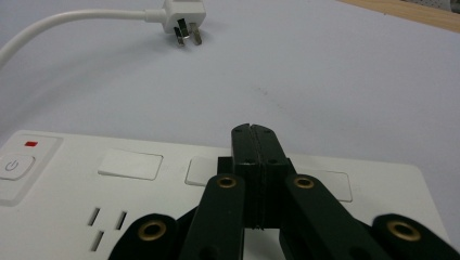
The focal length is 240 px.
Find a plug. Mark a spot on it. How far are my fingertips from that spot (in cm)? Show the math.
Where the fingertips would meet: at (248, 143), depth ~ 11.2 cm
Plug: at (186, 13), depth ~ 20.2 cm
Ahead = object depth - fingertip depth = 20.2 - 11.2 = 9.0 cm
Right of the fingertips ~ -4.6 cm
Down from the fingertips ~ -10.7 cm
Distance = sqrt(ahead**2 + right**2 + down**2) = sqrt(9.0**2 + (-4.6)**2 + (-10.7)**2) = 14.7 cm
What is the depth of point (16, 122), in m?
0.17
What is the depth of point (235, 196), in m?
0.06
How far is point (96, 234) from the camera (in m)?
0.10
